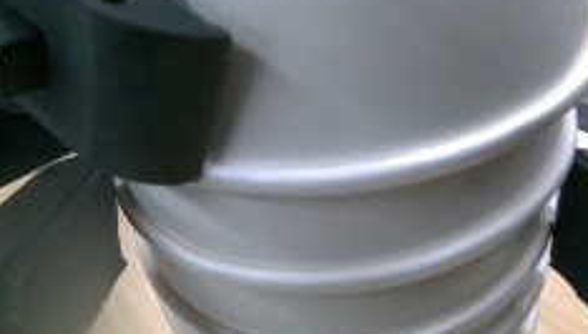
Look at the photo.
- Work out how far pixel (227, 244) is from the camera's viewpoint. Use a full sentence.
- From where the picture was taken, pixel (227, 244) is about 6.9 centimeters away.
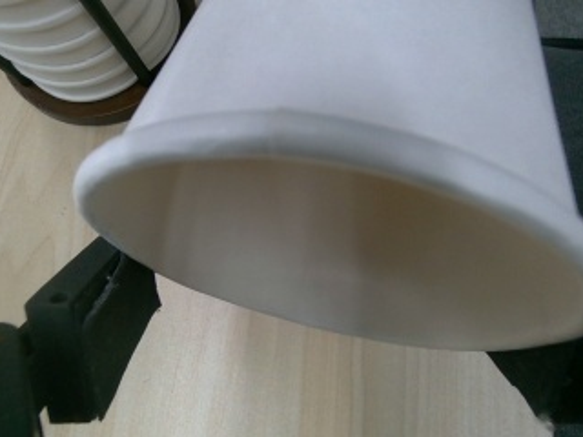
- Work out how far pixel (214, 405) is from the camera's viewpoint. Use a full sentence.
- From where the picture was taken, pixel (214, 405) is about 17.6 centimeters away.
